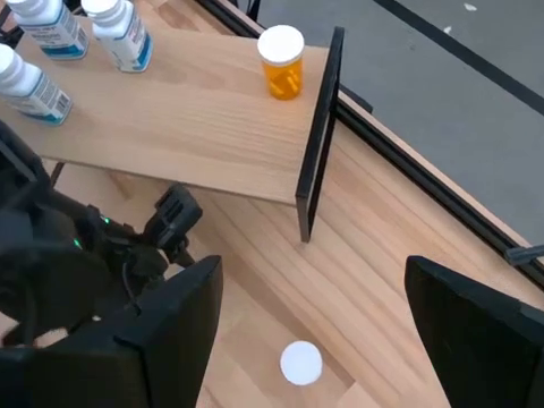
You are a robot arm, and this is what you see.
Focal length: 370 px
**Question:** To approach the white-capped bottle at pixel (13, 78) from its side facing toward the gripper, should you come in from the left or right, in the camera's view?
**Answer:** Right

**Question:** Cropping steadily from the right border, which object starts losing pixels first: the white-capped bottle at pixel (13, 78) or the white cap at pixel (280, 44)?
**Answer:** The white cap

